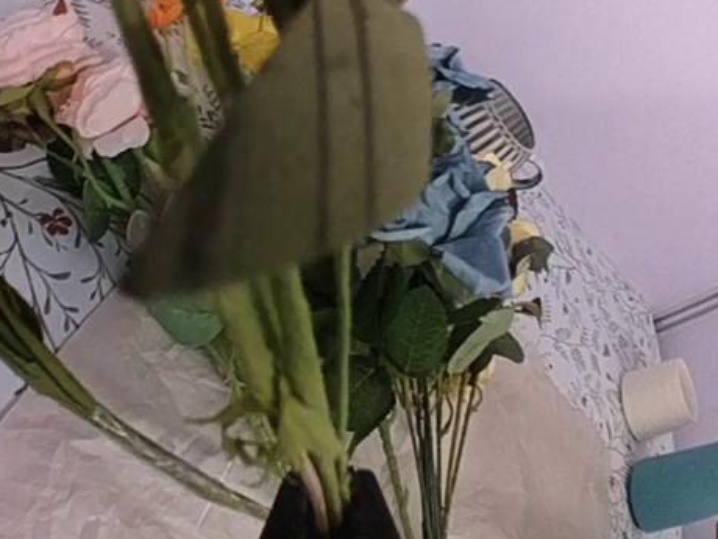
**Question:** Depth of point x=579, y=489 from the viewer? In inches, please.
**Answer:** 18.8 in

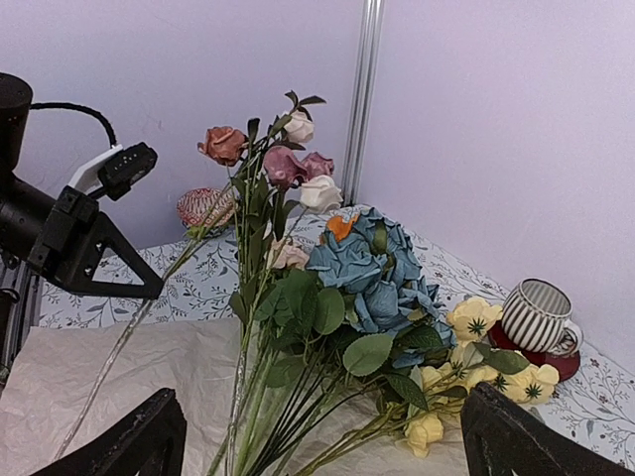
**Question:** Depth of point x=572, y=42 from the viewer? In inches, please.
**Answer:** 13.5 in

